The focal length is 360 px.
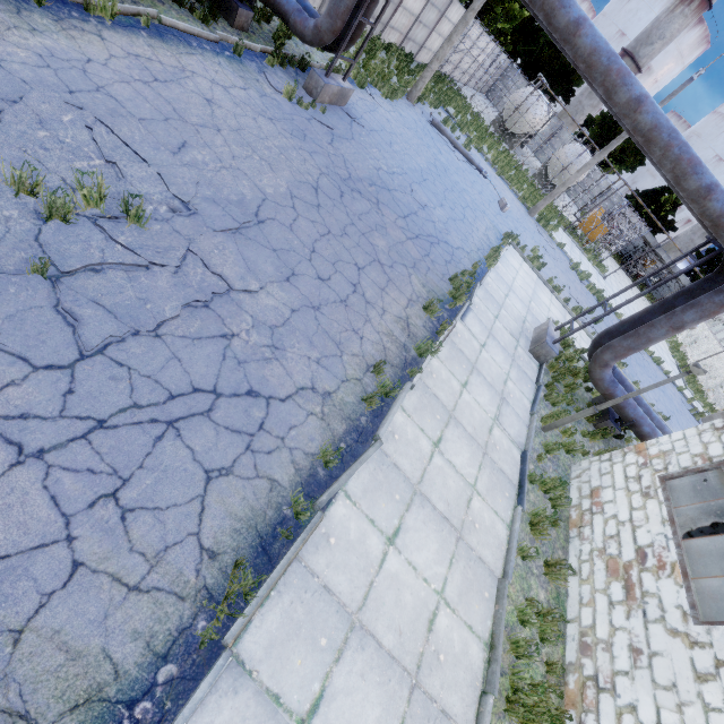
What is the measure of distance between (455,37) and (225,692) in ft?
72.5

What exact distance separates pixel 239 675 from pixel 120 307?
391 cm

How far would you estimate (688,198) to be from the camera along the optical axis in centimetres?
805

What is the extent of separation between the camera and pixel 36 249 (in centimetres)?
393

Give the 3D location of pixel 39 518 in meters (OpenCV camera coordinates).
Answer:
(-2.61, 1.27, 2.93)

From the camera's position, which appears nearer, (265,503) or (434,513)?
(265,503)

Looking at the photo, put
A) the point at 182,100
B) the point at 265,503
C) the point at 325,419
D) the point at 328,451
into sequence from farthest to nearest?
1. the point at 182,100
2. the point at 325,419
3. the point at 328,451
4. the point at 265,503

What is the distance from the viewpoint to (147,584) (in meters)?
3.13

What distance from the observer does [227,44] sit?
9.05 metres

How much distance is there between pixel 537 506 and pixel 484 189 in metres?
16.3

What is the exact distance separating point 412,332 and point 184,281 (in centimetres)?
448

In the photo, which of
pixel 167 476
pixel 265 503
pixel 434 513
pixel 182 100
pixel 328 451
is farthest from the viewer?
pixel 182 100

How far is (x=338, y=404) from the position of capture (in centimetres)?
545

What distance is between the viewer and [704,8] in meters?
61.0

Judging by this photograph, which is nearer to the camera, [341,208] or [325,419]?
[325,419]

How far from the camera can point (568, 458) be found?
9.19 metres

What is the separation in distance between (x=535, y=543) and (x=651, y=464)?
3.09 metres

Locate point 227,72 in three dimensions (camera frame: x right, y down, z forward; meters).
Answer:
(-3.10, -6.67, 8.36)

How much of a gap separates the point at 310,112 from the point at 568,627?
42.6 ft

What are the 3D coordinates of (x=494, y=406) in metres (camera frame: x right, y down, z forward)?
(3.02, 1.02, 8.23)

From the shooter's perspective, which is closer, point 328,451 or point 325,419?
point 328,451

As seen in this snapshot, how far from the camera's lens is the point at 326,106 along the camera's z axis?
10.4 meters

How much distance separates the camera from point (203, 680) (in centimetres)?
295
